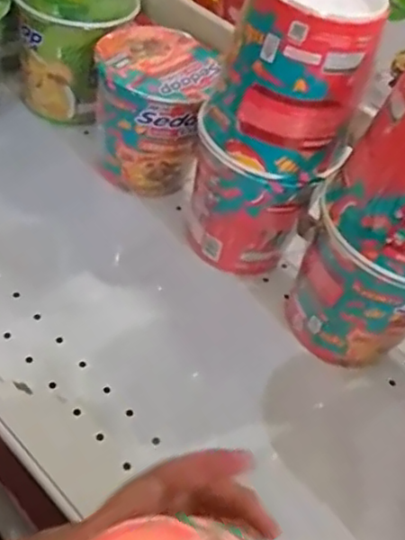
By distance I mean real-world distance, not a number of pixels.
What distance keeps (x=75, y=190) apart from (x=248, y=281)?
167 mm

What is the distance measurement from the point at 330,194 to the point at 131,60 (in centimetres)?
19.5

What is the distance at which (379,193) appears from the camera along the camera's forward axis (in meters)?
0.364

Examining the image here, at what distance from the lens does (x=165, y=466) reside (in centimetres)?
29.2

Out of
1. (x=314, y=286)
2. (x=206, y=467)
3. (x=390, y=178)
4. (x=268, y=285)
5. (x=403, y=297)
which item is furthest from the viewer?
(x=268, y=285)

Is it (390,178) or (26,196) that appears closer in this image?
(390,178)

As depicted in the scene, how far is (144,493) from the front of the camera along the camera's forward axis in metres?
0.291

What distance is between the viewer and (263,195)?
1.419ft

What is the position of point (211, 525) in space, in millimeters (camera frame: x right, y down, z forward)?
(4, 105, 267)

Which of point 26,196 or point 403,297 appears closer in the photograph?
point 403,297

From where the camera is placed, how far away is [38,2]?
1.606 feet

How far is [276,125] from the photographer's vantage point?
398 millimetres

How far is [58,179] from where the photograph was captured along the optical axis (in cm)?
53.5

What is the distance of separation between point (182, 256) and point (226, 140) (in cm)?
12.1

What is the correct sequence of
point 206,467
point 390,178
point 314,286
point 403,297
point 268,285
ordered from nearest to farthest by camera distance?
point 206,467
point 390,178
point 403,297
point 314,286
point 268,285

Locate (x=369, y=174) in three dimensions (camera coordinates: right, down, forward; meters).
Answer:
(0.097, -0.056, 0.370)

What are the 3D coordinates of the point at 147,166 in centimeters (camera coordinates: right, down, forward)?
(-4.6, -8.5, 51.8)

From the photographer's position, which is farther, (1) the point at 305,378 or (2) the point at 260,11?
(1) the point at 305,378

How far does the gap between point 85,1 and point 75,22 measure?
0.024 metres

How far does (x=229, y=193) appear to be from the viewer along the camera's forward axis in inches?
17.44

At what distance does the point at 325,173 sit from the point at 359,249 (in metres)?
0.072

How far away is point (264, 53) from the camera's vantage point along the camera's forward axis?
1.225 ft

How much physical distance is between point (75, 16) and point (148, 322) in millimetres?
253
